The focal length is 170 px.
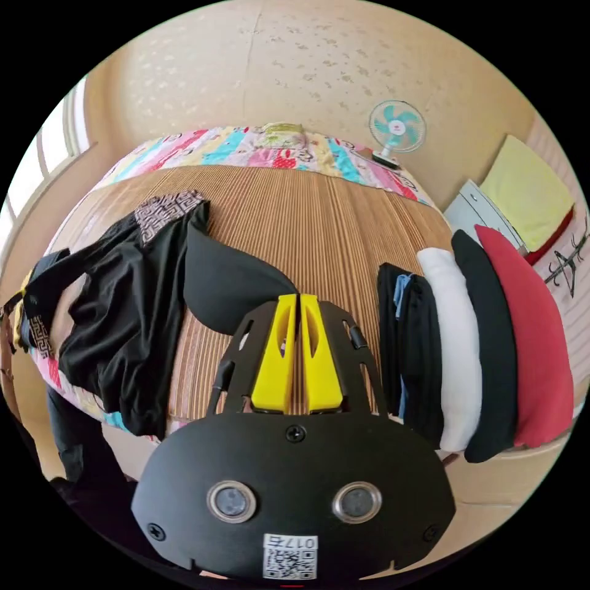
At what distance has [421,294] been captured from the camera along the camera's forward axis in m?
0.264

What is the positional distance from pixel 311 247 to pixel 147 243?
0.402 m

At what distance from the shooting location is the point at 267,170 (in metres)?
0.530

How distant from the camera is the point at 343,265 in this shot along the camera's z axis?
37.0cm

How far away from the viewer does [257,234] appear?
37.9 cm

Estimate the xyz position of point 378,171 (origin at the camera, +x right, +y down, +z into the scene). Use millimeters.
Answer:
(439, -681, 682)

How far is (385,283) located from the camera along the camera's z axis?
334mm

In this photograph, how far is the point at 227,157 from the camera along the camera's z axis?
1.861ft

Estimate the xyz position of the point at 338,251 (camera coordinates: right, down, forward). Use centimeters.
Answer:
(10.4, -11.9, 38.7)

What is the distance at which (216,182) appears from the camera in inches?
18.28

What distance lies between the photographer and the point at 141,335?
24.1 cm

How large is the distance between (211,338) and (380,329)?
0.310 m

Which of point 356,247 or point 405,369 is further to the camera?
point 356,247

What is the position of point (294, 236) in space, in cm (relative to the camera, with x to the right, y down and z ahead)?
(-0.1, -15.3, 38.8)

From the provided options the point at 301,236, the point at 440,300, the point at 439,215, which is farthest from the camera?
the point at 439,215

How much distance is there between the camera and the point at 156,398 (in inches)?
8.08

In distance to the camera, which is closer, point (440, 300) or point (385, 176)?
point (440, 300)

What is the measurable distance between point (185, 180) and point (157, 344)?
1.885 feet

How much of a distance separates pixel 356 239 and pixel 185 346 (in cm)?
44.6

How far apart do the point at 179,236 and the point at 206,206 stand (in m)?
0.117

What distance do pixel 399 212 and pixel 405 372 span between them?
557 mm

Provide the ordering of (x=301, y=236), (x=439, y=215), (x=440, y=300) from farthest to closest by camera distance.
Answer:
(x=439, y=215), (x=301, y=236), (x=440, y=300)

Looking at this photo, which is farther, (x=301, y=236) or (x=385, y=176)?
(x=385, y=176)
